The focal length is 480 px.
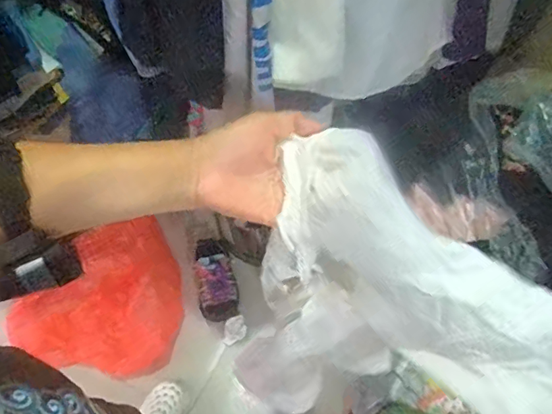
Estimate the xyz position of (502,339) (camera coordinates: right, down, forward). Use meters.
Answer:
(0.201, 0.118, 0.423)

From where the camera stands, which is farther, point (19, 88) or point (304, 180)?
point (19, 88)

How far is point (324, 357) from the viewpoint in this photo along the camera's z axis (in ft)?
1.752

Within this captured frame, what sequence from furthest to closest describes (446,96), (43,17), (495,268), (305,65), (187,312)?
1. (187,312)
2. (43,17)
3. (446,96)
4. (305,65)
5. (495,268)

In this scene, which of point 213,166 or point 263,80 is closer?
point 213,166

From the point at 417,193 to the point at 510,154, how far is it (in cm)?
16.2

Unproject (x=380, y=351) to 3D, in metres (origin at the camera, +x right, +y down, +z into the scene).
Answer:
(0.113, 0.155, 0.514)

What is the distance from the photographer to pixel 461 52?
31.44 inches

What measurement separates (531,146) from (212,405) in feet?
3.646

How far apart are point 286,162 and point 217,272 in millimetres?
1071

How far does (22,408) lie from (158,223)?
49.60 inches

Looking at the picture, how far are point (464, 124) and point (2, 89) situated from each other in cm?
97.5

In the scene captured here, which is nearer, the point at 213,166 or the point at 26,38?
the point at 213,166

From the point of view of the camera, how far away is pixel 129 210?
0.394 metres

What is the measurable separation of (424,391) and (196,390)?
0.843 meters

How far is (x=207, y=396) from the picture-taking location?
55.79 inches

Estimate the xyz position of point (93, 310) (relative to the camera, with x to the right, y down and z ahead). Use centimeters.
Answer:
(-53.0, 29.9, 138.4)

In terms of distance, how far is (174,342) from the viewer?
141.2cm

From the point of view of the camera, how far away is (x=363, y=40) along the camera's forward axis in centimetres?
71.7

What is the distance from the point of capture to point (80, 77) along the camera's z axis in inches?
48.22

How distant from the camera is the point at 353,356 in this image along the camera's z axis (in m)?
0.542

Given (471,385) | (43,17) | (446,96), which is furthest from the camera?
(43,17)

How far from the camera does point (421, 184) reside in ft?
2.770
